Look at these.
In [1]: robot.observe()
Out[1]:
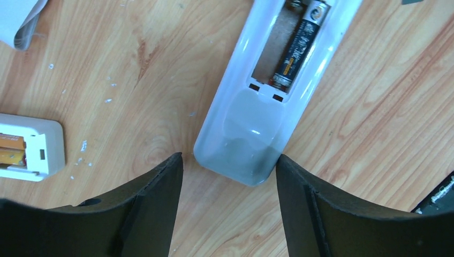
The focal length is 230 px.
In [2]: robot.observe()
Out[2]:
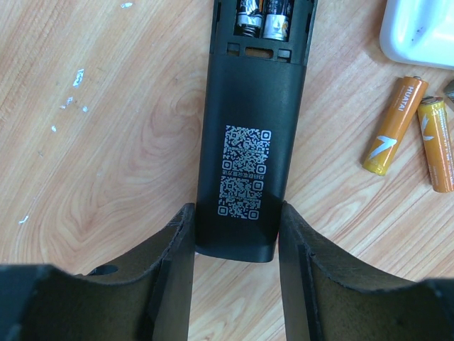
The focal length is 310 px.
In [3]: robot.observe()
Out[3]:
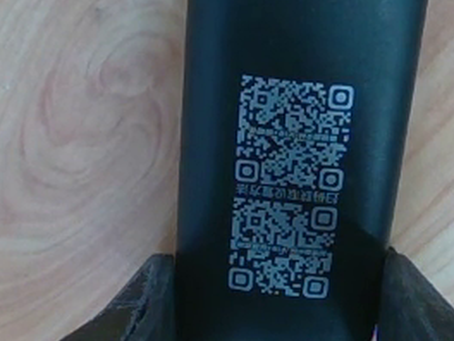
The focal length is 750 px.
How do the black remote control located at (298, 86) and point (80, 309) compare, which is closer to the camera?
The black remote control located at (298, 86)

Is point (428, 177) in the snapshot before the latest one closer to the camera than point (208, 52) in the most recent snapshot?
No

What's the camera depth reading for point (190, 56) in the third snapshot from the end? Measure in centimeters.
13.8 centimetres

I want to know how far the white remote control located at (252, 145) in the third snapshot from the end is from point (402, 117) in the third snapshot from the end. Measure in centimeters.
9.6 centimetres

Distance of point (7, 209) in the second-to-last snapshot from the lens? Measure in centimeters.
15.9 centimetres

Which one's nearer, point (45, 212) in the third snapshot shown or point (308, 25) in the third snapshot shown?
Point (308, 25) in the third snapshot shown

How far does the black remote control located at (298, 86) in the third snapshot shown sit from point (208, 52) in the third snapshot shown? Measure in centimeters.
1.5 centimetres

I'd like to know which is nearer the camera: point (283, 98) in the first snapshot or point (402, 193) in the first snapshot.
Point (283, 98) in the first snapshot

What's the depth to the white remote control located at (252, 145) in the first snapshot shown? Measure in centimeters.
13.0 centimetres

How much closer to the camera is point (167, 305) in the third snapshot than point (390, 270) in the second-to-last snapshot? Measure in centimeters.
2.7 centimetres

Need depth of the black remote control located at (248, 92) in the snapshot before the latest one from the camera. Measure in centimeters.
11.9 centimetres

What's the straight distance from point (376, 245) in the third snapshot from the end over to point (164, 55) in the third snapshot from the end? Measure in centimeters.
13.4 centimetres

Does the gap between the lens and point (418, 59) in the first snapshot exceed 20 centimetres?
No

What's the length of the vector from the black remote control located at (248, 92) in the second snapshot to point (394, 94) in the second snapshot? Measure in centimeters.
6.7 centimetres

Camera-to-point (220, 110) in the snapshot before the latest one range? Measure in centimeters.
12.1 centimetres

